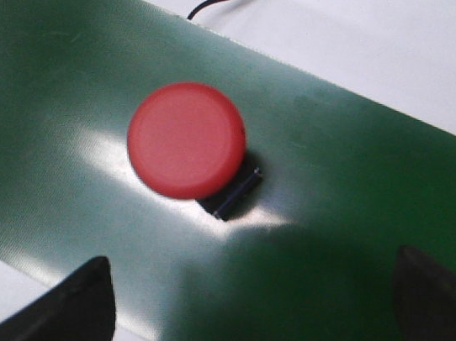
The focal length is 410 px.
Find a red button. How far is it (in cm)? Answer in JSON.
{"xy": [186, 136], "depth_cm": 12.5}
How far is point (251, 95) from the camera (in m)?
0.21
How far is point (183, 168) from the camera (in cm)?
12.3
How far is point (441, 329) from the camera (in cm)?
9.0
